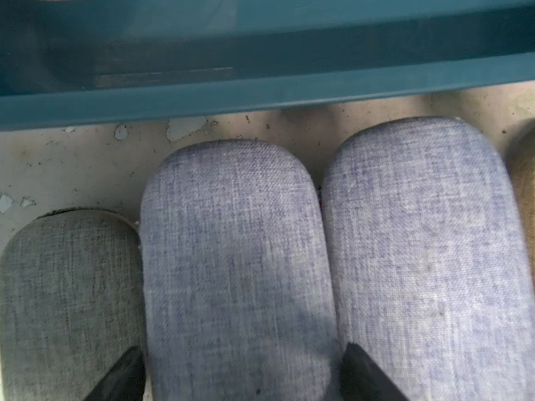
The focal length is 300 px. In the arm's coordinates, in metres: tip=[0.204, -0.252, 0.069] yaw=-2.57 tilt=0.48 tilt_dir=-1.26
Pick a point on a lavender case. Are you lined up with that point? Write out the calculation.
Lavender case: pixel (236, 265)
Spot straight below the gripper: (243, 345)
Error right in the picture ≈ -0.003 m
Error up in the picture ≈ 0.026 m
Picture right, in the arm's axes = (cos(yaw), sin(yaw)) = (cos(-2.57), sin(-2.57)) = (-0.841, -0.541)
Picture up, in the arm's axes = (-sin(yaw), cos(yaw)) = (0.541, -0.841)
Move = error right · picture right + error up · picture up = -0.003 · (-0.841, -0.541) + 0.026 · (0.541, -0.841) = (0.017, -0.020) m
Target = tip + move = (0.204, -0.252) + (0.017, -0.020) = (0.221, -0.272) m
Distance to move = √(0.017² + (-0.020)²) = 0.026 m
Lined up (within 0.02 m)? 0.026 ≥ 0.02, so no
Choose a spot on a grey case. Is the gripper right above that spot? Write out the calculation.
Grey case: pixel (71, 287)
Spot straight below the gripper: (243, 345)
Error right in the picture ≈ -0.063 m
Error up in the picture ≈ 0.011 m
Picture right, in the arm's axes = (cos(yaw), sin(yaw)) = (cos(-2.57), sin(-2.57)) = (-0.841, -0.541)
Picture up, in the arm's axes = (-sin(yaw), cos(yaw)) = (0.541, -0.841)
Move = error right · picture right + error up · picture up = -0.063 · (-0.841, -0.541) + 0.011 · (0.541, -0.841) = (0.059, 0.025) m
Target = tip + move = (0.204, -0.252) + (0.059, 0.025) = (0.263, -0.227) m
Distance to move = √(0.059² + 0.025²) = 0.064 m
Lined up (within 0.02 m)? 0.064 ≥ 0.02, so no
